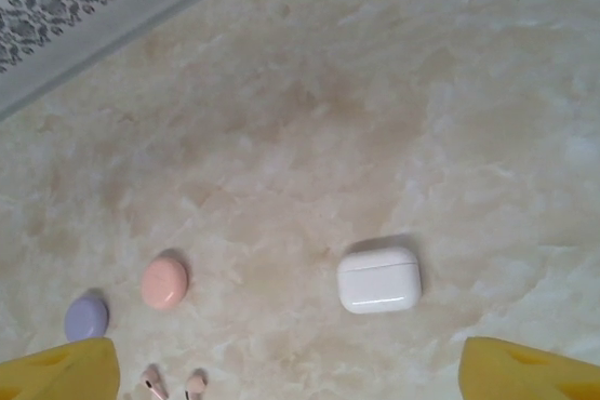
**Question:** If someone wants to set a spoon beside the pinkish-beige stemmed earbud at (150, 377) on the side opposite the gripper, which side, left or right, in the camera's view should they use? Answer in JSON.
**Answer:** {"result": "left"}

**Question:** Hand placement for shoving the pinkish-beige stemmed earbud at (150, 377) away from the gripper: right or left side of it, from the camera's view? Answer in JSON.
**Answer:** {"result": "right"}

